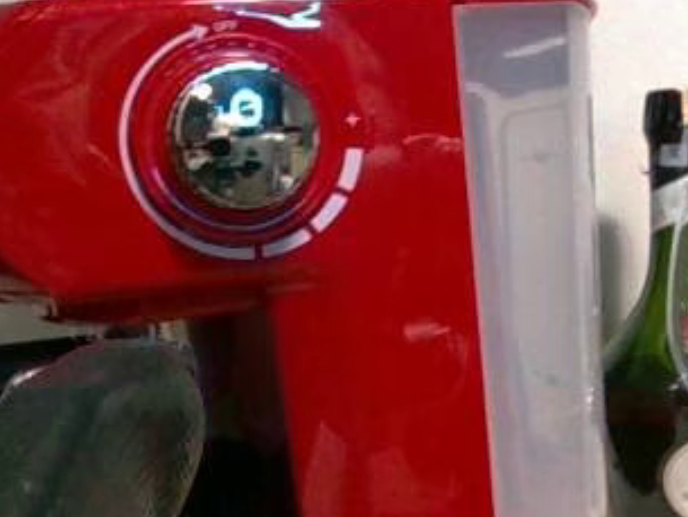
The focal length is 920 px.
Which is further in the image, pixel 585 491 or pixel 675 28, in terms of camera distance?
pixel 675 28

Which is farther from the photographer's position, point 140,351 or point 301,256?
point 301,256

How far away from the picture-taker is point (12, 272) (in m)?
0.271

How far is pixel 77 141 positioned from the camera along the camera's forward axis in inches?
10.53

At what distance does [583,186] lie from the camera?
31.5 centimetres

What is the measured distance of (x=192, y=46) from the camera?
0.880 feet

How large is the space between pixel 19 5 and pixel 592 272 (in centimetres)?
20.8

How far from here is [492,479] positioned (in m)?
0.305

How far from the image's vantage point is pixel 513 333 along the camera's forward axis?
0.999 ft

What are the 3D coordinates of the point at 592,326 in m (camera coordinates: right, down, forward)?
(0.090, 0.025, 0.328)

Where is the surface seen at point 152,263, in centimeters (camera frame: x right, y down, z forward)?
(-5.7, 0.1, 27.6)

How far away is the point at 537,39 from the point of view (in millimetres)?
297

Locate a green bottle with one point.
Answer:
(664, 371)

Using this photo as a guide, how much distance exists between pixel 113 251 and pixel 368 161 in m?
0.081

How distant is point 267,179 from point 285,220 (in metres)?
0.014

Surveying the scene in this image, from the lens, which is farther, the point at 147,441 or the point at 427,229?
the point at 427,229

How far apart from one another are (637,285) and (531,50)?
28.7 centimetres

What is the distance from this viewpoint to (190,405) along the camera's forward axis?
0.309 ft
